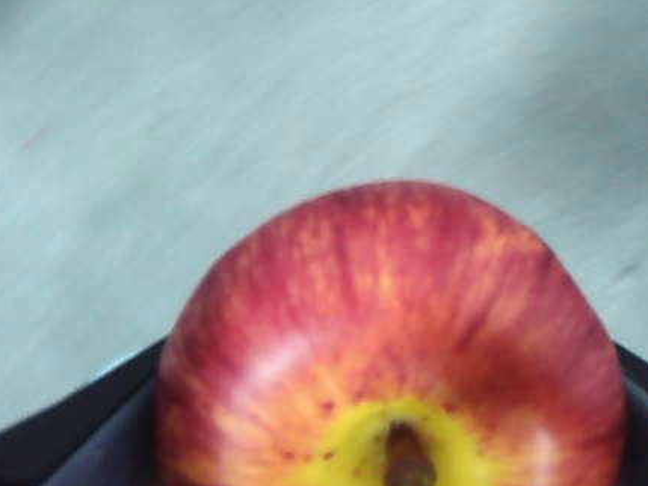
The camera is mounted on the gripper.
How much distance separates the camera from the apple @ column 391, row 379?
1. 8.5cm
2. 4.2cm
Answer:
1
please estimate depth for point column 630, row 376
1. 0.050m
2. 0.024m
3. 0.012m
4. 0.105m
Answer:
4
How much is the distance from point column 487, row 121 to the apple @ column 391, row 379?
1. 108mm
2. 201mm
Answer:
2
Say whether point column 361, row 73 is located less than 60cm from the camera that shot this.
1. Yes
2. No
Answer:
1
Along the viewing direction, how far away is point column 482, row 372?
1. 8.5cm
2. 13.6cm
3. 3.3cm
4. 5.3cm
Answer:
1
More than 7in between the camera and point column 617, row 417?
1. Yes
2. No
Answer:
2
